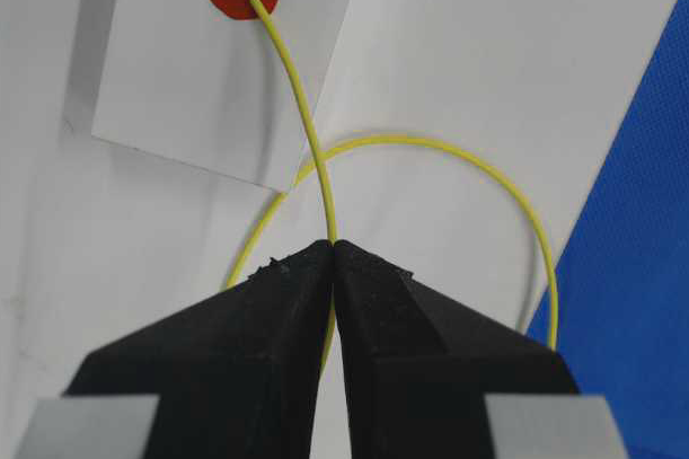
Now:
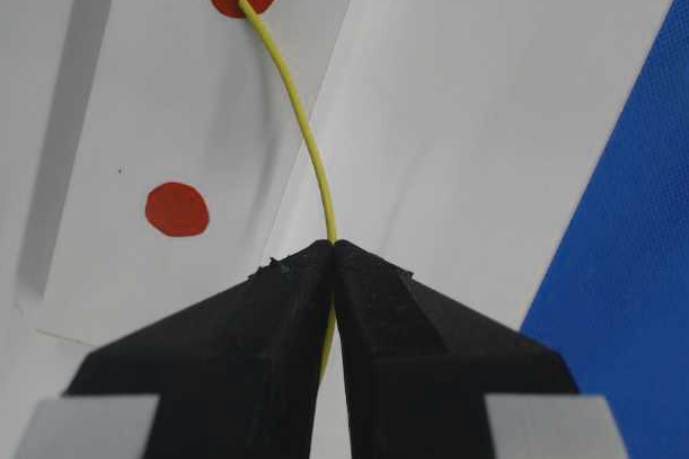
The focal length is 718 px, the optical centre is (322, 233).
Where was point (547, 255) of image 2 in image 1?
[640, 62]
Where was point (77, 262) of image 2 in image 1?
[134, 51]
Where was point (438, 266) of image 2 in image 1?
[520, 76]
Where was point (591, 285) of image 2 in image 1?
[685, 102]
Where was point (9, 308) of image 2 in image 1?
[59, 127]
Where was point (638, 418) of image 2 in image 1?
out of view
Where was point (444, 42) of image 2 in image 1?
out of view
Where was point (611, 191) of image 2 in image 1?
out of view
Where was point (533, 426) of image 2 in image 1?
on the gripper
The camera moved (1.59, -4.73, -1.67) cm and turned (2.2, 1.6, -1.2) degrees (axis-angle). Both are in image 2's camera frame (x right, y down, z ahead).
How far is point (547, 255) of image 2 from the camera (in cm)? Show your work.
Match in image 1: (640, 62)
Lens distortion: small
Without the rotation = (640, 62) rotated by (-2.2, -1.6, 1.2) degrees = (617, 99)
Disparity in y = 99 - 255 = -156 px
Pixels from centre = 99 - 233 = -134 px
Depth = (focal length * move down - pixels from centre * move ahead) / disparity = (718 * (-4.73) - (-134) * (-1.67)) / (-156) = (-3396.14 - 223.78) / (-156) = -3619.92 / (-156) = 23.2 cm
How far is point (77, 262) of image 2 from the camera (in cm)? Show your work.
Match in image 1: (134, 51)
Lens distortion: small
Without the rotation = (134, 51) rotated by (-2.2, -1.6, 1.2) degrees = (118, 75)
Disparity in y = 75 - 262 = -187 px
Pixels from centre = 75 - 233 = -158 px
Depth = (focal length * move down - pixels from centre * move ahead) / disparity = (718 * (-4.73) - (-158) * (-1.67)) / (-187) = (-3396.14 - 263.86) / (-187) = -3660 / (-187) = 19.6 cm
